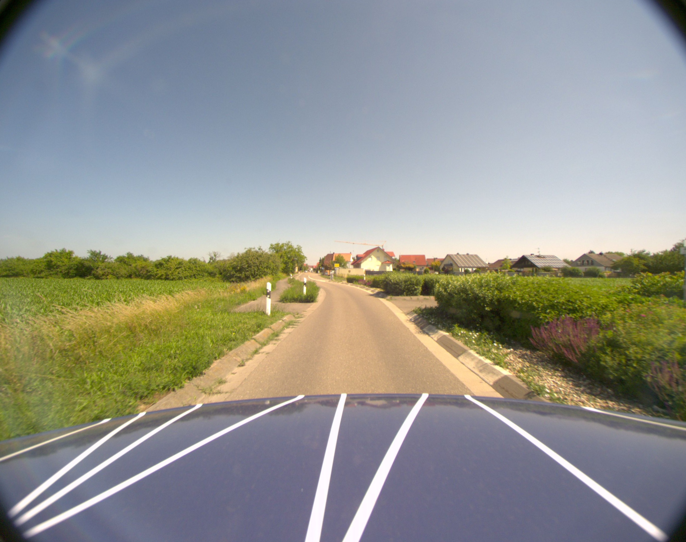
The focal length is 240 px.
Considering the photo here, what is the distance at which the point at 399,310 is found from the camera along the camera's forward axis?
33.4ft

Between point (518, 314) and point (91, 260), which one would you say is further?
point (91, 260)

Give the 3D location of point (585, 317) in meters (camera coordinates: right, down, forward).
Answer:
(4.15, 0.75, 4.16)

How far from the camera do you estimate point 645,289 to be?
1248 centimetres

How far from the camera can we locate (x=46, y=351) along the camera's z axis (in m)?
4.12

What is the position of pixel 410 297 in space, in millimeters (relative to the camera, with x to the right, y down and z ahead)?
(3556, 1305, 12980)

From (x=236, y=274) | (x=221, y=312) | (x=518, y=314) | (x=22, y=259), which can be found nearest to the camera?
(x=518, y=314)

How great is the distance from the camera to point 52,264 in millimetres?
54446

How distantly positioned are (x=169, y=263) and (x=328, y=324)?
55038 millimetres

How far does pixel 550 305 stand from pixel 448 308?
2.08m

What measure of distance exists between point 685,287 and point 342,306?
15854mm

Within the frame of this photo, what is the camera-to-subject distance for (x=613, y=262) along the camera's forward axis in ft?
222

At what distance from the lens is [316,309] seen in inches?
426

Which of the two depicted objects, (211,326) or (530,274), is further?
(530,274)

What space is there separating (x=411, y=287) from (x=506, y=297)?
7.88 meters

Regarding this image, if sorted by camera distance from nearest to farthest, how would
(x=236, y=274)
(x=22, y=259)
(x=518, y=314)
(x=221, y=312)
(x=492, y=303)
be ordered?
1. (x=518, y=314)
2. (x=492, y=303)
3. (x=221, y=312)
4. (x=236, y=274)
5. (x=22, y=259)

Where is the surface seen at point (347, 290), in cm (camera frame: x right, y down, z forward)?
(28, 144, 2010)

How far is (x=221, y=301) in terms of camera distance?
11.0m

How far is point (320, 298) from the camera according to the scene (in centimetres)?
1506

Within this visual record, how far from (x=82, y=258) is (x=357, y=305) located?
73388mm

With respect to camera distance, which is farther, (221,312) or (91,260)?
(91,260)

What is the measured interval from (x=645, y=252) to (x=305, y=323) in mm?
105961

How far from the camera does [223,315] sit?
26.3 ft
